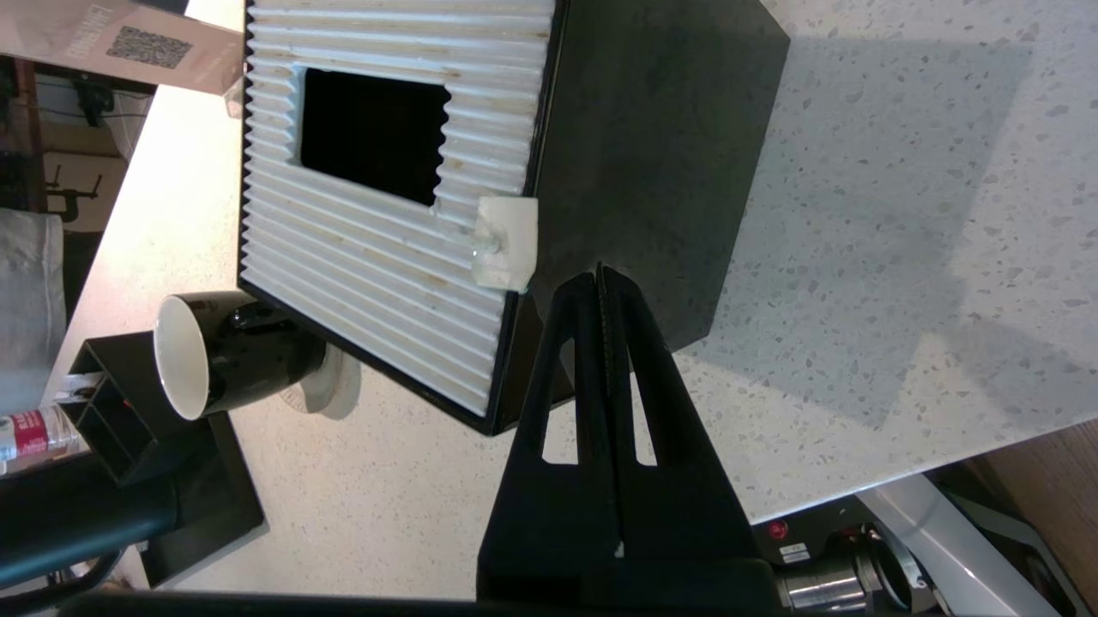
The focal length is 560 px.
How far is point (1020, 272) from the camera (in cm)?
19.3
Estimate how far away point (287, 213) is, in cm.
18.3
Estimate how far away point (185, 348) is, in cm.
40.3
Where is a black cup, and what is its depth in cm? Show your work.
Location: (234, 350)
Edge pixels: (223, 291), (253, 401)
Span in the image = √((253 - 223)² + (401 - 291)²) = 114 px
Physical span ≈ 8.2 cm
Distance = focal length × physical span / span in the image = 560 × 8.2 / 114 = 40.3 cm
